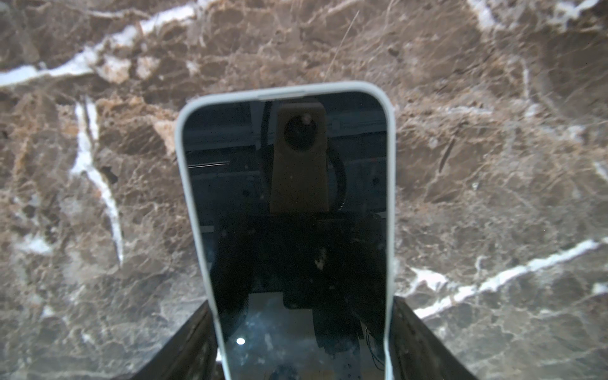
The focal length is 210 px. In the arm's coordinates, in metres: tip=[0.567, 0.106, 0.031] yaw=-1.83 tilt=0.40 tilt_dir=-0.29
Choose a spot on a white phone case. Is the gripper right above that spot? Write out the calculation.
White phone case: at (298, 91)
Going straight down, the gripper lands at: (301, 302)
Error right in the image ≈ -0.001 m
Error up in the image ≈ 0.092 m
Image right, in the arm's axes = (cos(yaw), sin(yaw)) = (cos(-1.83), sin(-1.83)) = (-0.256, -0.967)
Image up, in the arm's axes = (-sin(yaw), cos(yaw)) = (0.967, -0.256)
Move = error right × image right + error up × image up = -0.001 × (-0.256, -0.967) + 0.092 × (0.967, -0.256) = (0.089, -0.023) m
New position = tip + move = (0.567, 0.106) + (0.089, -0.023) = (0.656, 0.083) m
Length of the move = √(0.089² + (-0.023)²) = 0.092 m
Lined up (within 0.02 m)? 0.092 ≥ 0.02, so no
